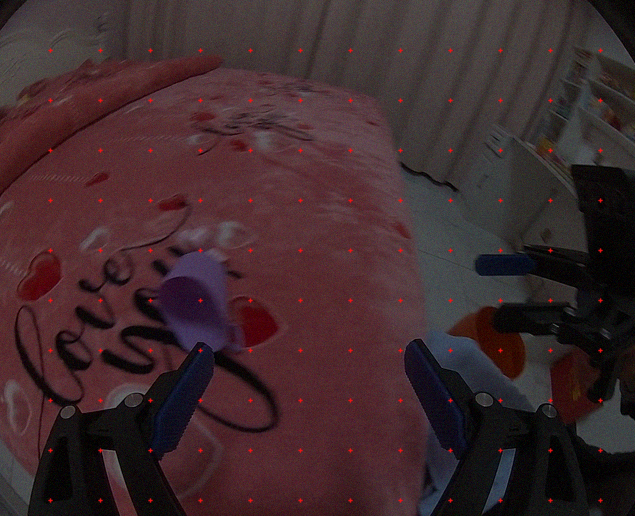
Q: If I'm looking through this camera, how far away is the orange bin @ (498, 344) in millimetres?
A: 605 mm.
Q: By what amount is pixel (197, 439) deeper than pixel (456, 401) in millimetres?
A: 86 mm.
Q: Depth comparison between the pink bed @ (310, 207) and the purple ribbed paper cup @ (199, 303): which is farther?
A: The pink bed.
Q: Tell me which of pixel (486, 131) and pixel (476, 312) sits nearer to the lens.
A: Pixel (476, 312).
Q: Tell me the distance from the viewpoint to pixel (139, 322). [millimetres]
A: 209 mm.
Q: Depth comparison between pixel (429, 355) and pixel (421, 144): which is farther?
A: Pixel (421, 144).
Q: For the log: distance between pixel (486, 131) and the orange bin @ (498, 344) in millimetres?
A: 1578 mm.
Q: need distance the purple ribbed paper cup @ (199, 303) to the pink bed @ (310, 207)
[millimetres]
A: 228 mm.
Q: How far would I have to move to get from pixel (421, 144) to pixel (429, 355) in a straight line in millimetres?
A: 2002 mm.
